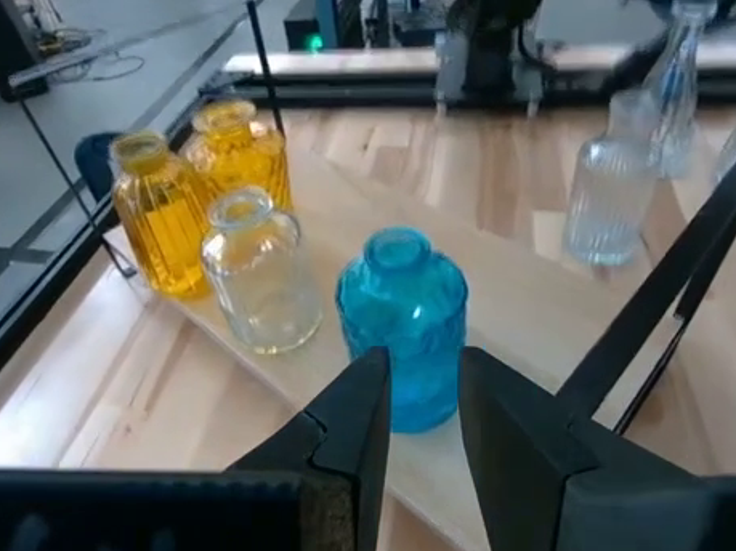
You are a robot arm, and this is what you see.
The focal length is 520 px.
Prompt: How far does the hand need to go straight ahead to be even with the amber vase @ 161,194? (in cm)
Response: Still 23.2cm.

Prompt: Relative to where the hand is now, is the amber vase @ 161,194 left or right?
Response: left

